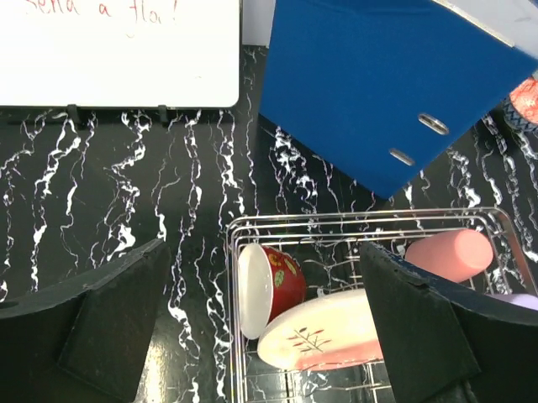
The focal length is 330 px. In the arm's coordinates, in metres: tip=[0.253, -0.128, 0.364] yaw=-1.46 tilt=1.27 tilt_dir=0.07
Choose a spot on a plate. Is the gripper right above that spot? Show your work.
Plate: at (325, 333)
Going straight down, the gripper lands at: (239, 309)
Offset right in the image ~ 0.095 m
Offset up in the image ~ -0.031 m
Image right, in the arm's axes = (cos(yaw), sin(yaw)) = (cos(-1.46), sin(-1.46)) = (0.111, -0.994)
Image up, in the arm's axes = (-sin(yaw), cos(yaw)) = (0.994, 0.111)
Move = offset right * image right + offset up * image up = 0.095 * (0.111, -0.994) + (-0.031) * (0.994, 0.111) = (-0.020, -0.098) m
New position = tip + move = (0.253, -0.128) + (-0.020, -0.098) = (0.233, -0.226) m
Length of the move = sqrt((-0.020)**2 + (-0.098)**2) = 0.100 m
Lined up (within 0.02 m)? 0.100 >= 0.02, so no
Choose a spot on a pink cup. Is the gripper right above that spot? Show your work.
Pink cup: at (455, 255)
Going straight down, the gripper lands at: (239, 309)
Offset right in the image ~ 0.265 m
Offset up in the image ~ 0.061 m
Image right, in the arm's axes = (cos(yaw), sin(yaw)) = (cos(-1.46), sin(-1.46)) = (0.111, -0.994)
Image up, in the arm's axes = (-sin(yaw), cos(yaw)) = (0.994, 0.111)
Move = offset right * image right + offset up * image up = 0.265 * (0.111, -0.994) + 0.061 * (0.994, 0.111) = (0.090, -0.257) m
New position = tip + move = (0.253, -0.128) + (0.090, -0.257) = (0.343, -0.385) m
Length of the move = sqrt(0.090**2 + (-0.257)**2) = 0.272 m
Lined up (within 0.02 m)? 0.272 >= 0.02, so no
